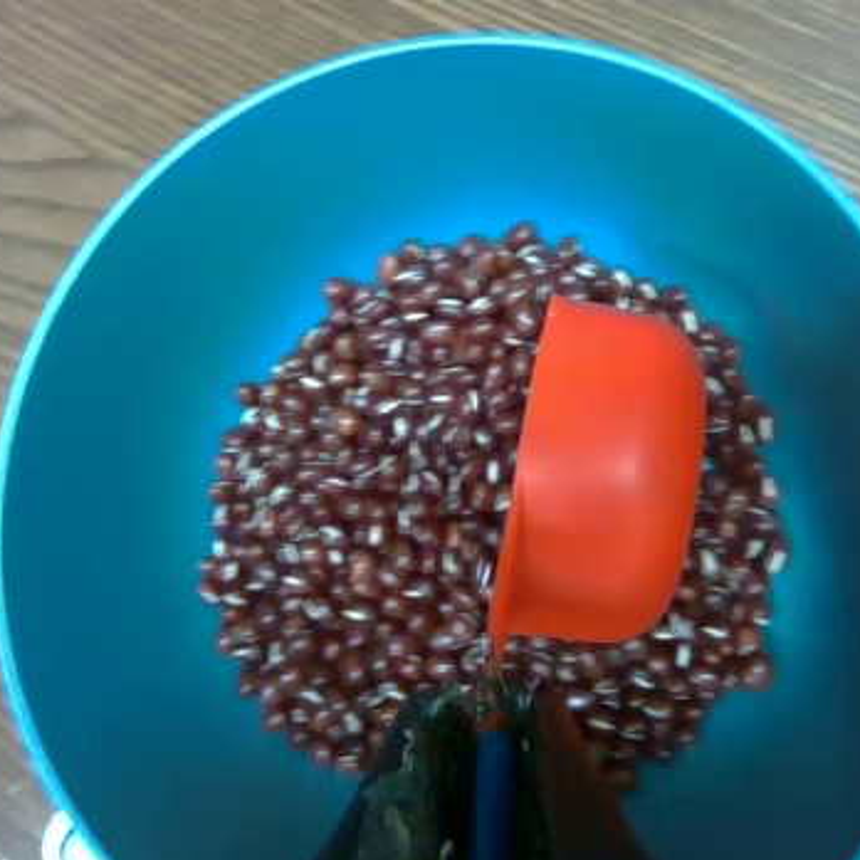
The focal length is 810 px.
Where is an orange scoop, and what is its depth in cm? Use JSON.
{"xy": [611, 421], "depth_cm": 12.5}
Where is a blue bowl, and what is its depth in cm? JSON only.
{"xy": [443, 137], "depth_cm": 16.1}
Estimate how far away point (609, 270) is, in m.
0.183
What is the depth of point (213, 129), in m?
0.143
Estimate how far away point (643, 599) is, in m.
0.130
